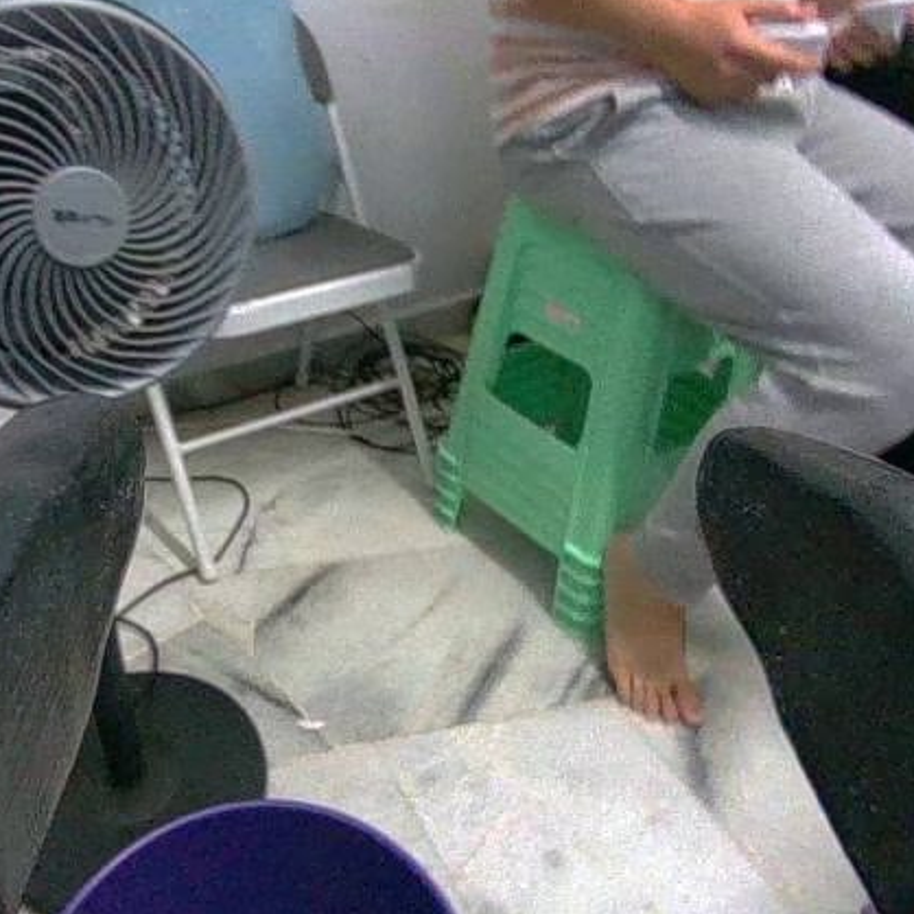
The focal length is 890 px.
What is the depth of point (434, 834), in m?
0.903
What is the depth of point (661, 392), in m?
1.024
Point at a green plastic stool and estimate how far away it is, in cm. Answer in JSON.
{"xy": [589, 388], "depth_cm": 110.6}
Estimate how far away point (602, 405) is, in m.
1.048
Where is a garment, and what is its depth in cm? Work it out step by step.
Position in the image: (792, 217)
Opposite edges: (615, 97), (887, 447)
Span in the image = sqrt((887 - 615)**2 + (447 - 97)**2) = 443 px
Actual span ~ 41.8 cm
Distance from the camera = focal length * actual span / span in the image = 890 * 41.8 / 443 = 84.0 cm
